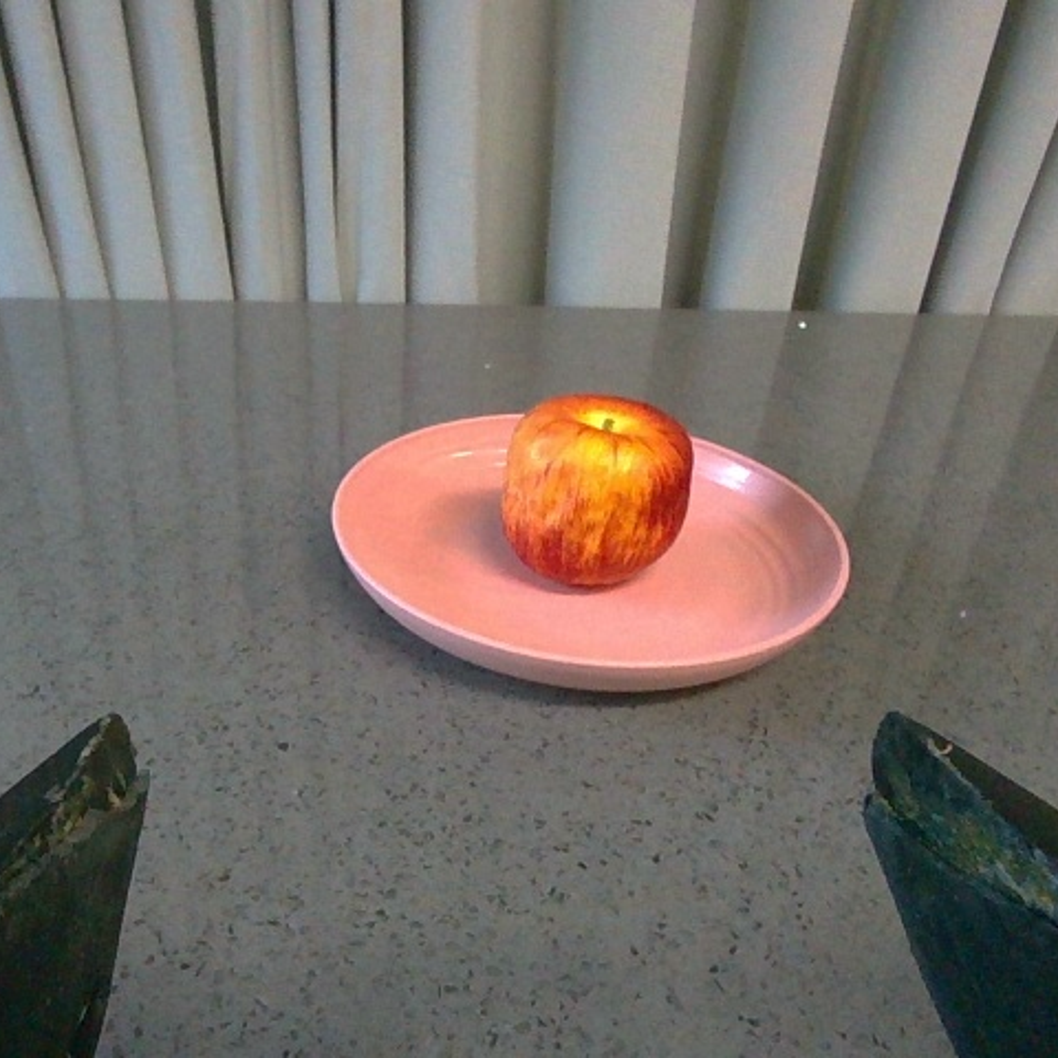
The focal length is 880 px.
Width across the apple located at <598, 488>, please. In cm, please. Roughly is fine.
Somewhere near 7cm.
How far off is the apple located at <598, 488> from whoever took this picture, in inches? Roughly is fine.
Estimated at 12in.
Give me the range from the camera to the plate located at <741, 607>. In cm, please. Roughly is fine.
32cm.
